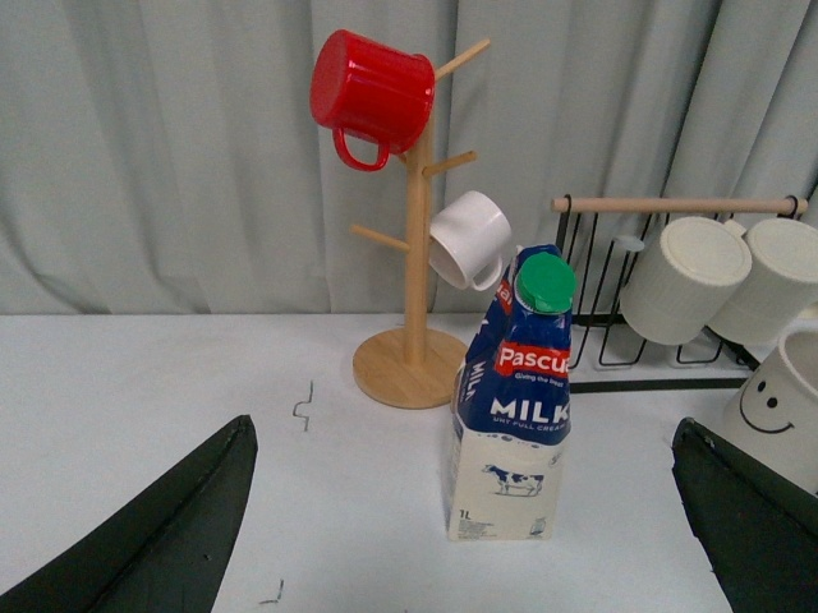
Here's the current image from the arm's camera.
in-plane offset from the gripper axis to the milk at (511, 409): right 4.8 centimeters / down 11.6 centimeters
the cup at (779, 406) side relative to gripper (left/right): right
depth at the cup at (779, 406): 35.8 centimeters
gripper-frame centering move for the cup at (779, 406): right 25.3 centimeters / down 16.6 centimeters
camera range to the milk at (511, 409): 28.0 centimeters
